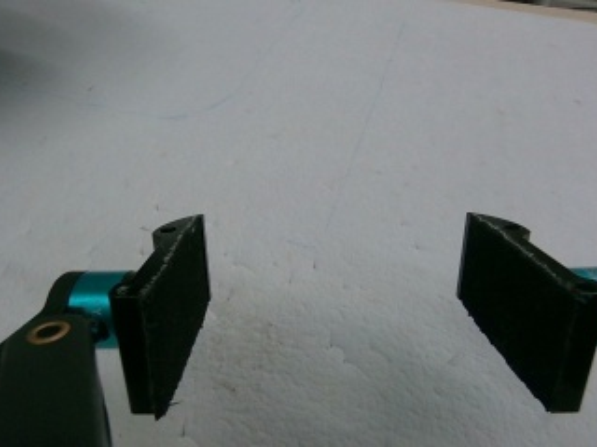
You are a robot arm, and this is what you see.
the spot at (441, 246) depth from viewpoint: 6.3 in
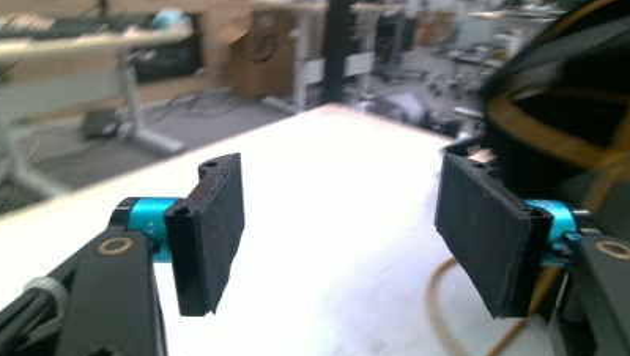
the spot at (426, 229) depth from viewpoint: 15.5 in
